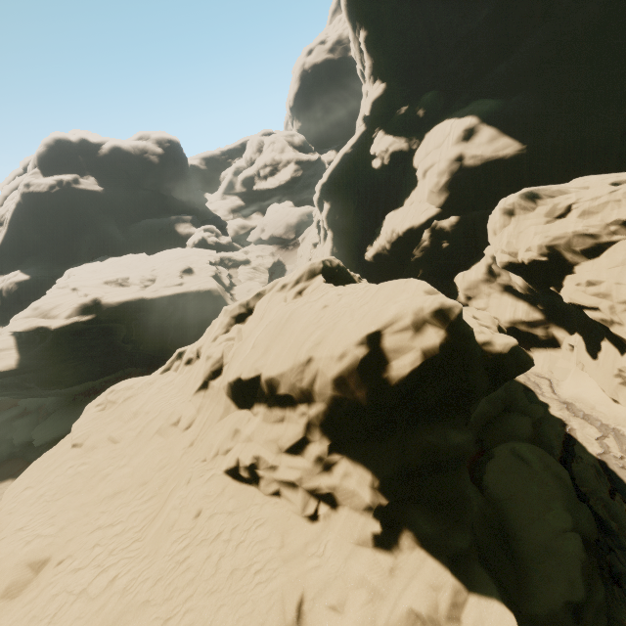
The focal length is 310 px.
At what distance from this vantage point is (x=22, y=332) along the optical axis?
1375 inches

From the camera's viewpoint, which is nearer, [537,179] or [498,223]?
[498,223]

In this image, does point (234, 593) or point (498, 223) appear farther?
point (498, 223)

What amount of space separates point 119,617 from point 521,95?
4029 centimetres

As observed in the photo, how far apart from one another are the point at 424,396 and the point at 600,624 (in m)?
8.89

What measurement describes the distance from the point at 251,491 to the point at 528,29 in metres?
44.3

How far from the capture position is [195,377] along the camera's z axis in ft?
51.4

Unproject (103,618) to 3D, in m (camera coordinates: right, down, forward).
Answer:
(-5.53, 8.06, 8.25)

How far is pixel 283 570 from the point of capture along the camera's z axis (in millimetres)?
7820

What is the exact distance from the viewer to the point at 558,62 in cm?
2698

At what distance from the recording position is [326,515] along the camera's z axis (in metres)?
8.94

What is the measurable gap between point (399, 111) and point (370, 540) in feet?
129

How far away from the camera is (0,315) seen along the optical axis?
52469 millimetres

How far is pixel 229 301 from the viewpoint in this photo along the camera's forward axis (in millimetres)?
43438

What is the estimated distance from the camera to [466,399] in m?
8.97

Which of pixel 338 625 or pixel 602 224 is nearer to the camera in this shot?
pixel 338 625

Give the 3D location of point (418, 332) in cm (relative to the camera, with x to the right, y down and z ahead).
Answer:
(294, 53, 874)

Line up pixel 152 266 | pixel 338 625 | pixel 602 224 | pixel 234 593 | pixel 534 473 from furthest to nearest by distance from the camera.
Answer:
pixel 152 266 → pixel 602 224 → pixel 534 473 → pixel 234 593 → pixel 338 625

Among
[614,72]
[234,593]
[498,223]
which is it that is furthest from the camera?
[614,72]

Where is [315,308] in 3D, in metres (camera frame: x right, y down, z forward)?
(0.09, -0.17, 11.98)

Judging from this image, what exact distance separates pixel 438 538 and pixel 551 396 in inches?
638

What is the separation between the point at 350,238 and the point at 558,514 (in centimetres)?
3335

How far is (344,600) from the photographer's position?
24.1 feet
